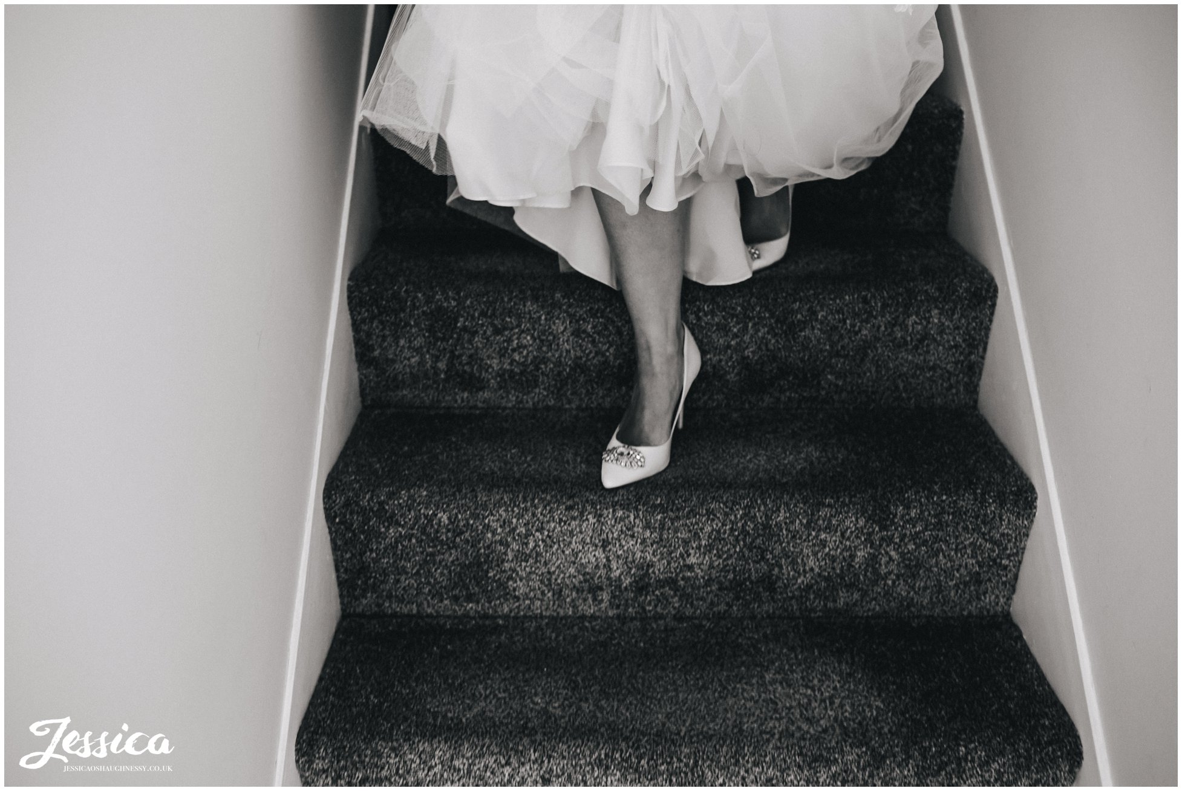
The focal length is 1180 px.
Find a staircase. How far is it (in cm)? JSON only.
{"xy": [692, 550], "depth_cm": 135.5}
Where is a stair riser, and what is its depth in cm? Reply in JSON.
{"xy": [727, 329], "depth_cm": 147.4}
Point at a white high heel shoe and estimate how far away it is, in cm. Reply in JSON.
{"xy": [649, 454], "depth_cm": 138.7}
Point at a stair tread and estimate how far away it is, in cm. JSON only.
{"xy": [686, 706], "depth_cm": 128.4}
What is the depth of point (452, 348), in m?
1.486
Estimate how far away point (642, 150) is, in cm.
123.7
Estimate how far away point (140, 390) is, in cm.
97.7
